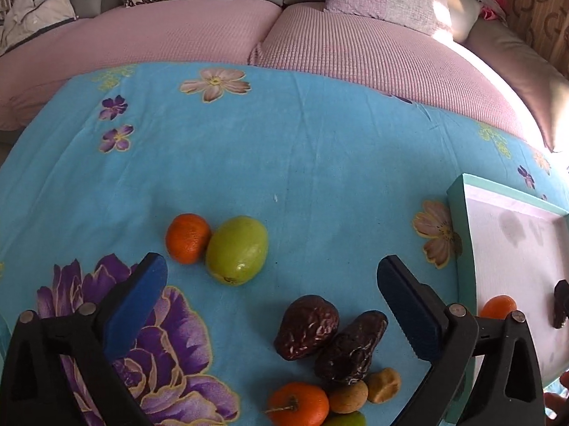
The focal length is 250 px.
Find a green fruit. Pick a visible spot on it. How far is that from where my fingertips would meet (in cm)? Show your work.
Where the fingertips would meet: pixel (269, 246), depth ~ 13.1 cm
Green fruit: pixel (237, 250), depth ~ 15.4 cm
Forward = object depth - fingertip depth = 15.4 - 13.1 = 2.3 cm
Right of the fingertips ~ -2.0 cm
Down from the fingertips ~ 0.9 cm
Distance = sqrt(forward**2 + right**2 + down**2) = sqrt(2.3**2 + (-2.0)**2 + 0.9**2) = 3.2 cm
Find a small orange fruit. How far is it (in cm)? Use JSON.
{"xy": [188, 231], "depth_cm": 16.1}
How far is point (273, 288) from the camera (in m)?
0.166
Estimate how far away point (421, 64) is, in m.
0.396
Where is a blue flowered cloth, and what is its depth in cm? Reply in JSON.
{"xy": [347, 172], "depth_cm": 23.2}
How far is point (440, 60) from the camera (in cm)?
42.0
